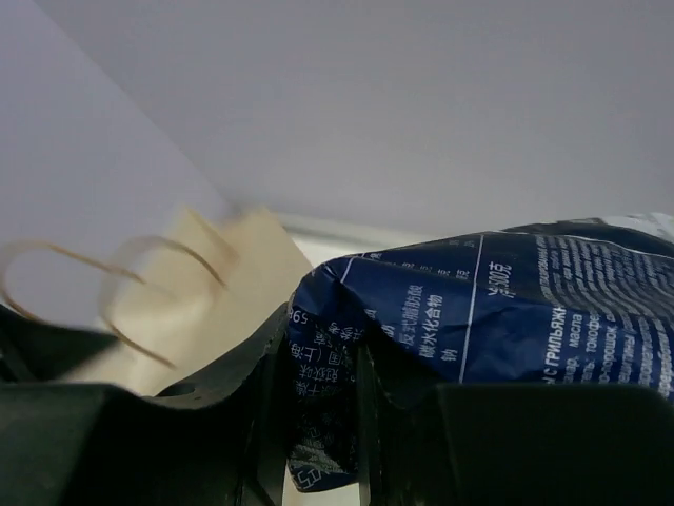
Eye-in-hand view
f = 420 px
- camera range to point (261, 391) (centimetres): 8.4
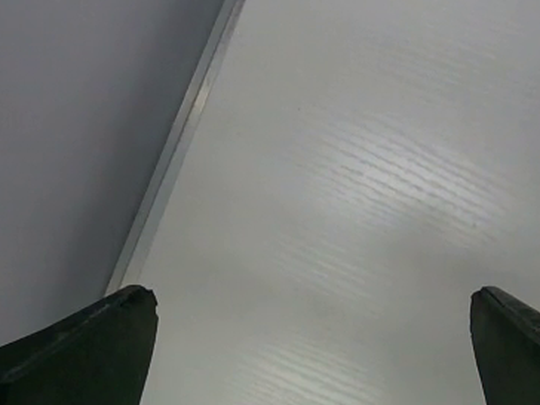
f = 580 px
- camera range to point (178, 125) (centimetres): 33.7
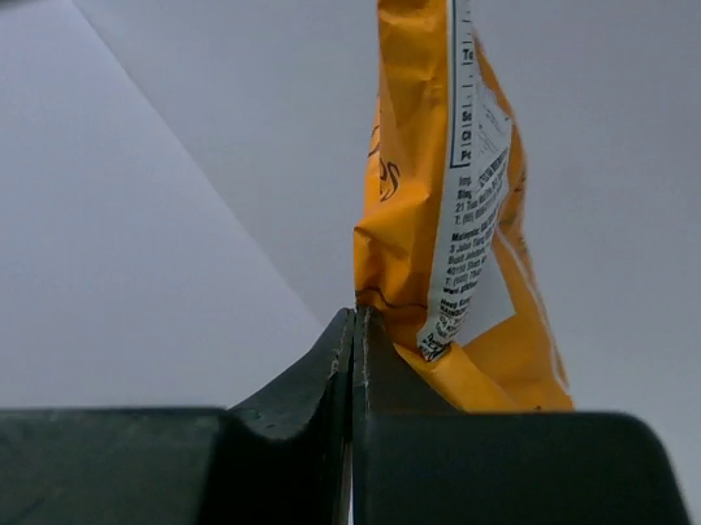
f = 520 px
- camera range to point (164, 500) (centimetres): 3.1
